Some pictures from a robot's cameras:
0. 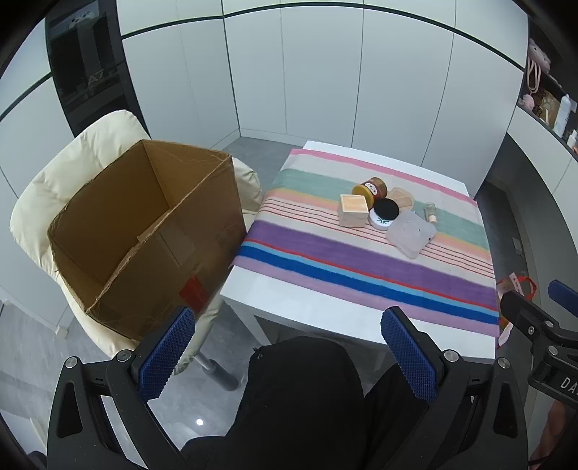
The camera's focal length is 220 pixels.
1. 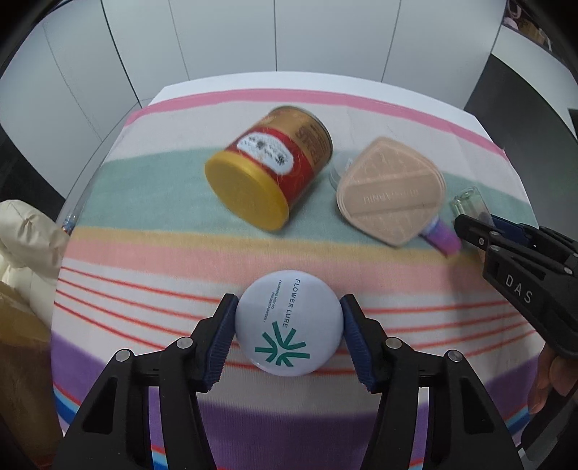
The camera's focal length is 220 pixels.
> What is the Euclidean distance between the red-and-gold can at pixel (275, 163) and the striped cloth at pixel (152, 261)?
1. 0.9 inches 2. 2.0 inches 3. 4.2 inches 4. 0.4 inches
3
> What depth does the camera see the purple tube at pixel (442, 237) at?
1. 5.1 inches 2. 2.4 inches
1
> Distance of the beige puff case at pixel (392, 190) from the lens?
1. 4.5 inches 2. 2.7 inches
1
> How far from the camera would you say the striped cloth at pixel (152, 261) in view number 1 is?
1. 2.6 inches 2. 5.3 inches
2
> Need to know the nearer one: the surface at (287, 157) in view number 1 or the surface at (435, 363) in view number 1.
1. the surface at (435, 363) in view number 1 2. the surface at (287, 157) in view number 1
1
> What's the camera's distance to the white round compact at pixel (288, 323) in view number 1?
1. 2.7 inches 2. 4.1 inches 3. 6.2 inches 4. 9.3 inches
2
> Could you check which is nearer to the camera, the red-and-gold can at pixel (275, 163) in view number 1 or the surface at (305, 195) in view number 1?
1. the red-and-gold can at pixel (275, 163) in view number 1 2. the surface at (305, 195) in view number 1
1
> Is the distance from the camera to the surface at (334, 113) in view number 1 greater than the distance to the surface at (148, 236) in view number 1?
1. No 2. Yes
2
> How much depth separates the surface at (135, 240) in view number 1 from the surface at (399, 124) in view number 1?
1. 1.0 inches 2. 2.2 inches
2
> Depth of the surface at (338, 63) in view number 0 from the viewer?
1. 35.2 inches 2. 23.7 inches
1
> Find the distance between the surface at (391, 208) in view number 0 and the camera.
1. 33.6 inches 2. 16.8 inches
2
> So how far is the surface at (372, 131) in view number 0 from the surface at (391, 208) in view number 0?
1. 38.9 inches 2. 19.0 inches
1
